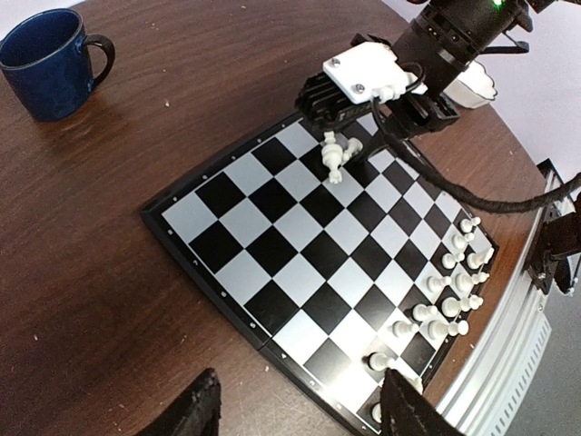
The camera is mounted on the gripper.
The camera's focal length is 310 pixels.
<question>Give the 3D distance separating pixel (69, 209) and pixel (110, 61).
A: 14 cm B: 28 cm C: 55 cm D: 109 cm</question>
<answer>A</answer>
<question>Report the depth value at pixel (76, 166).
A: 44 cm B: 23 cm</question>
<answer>B</answer>
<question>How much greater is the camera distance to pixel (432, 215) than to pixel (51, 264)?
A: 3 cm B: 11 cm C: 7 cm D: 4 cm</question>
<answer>B</answer>
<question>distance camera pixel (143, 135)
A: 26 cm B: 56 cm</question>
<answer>A</answer>
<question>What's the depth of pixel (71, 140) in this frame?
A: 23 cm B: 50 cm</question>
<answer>A</answer>
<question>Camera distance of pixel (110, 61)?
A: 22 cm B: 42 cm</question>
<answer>A</answer>
